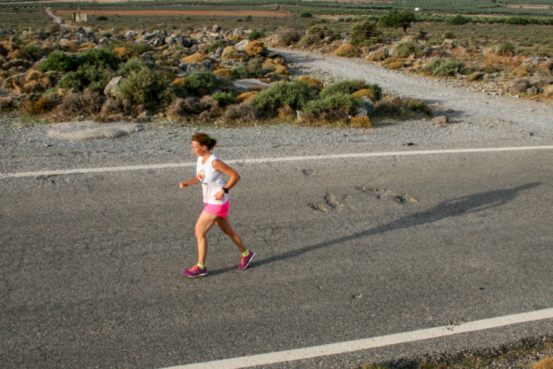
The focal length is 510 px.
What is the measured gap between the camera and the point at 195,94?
1364 centimetres

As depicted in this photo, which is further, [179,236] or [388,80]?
[388,80]

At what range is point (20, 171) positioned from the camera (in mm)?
7452

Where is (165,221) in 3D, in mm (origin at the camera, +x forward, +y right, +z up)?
(6012, -1306, -439)

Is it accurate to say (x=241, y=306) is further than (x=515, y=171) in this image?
No

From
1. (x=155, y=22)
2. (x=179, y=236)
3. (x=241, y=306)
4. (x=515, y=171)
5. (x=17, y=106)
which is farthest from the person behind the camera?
(x=155, y=22)

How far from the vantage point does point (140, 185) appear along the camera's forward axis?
707cm

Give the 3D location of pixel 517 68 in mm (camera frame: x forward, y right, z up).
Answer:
(21106, 9972, 4799)

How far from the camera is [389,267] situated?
5.21 meters

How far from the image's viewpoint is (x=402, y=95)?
647 inches

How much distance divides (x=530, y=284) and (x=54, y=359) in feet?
14.2

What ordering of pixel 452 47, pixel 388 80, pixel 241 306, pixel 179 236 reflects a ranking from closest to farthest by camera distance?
pixel 241 306
pixel 179 236
pixel 388 80
pixel 452 47

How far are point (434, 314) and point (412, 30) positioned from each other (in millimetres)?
41315

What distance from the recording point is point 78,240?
548cm

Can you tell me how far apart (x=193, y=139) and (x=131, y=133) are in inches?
219

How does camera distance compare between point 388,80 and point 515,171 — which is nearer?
point 515,171

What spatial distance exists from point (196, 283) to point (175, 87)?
8.93 meters

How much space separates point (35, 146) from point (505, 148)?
8.55m

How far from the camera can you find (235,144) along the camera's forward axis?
9342mm

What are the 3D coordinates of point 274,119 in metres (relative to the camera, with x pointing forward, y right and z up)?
(11.75, -0.04, 1.49)

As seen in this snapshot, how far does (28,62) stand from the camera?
1792 centimetres

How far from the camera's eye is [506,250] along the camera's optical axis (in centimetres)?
564

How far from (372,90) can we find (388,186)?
7.29 metres
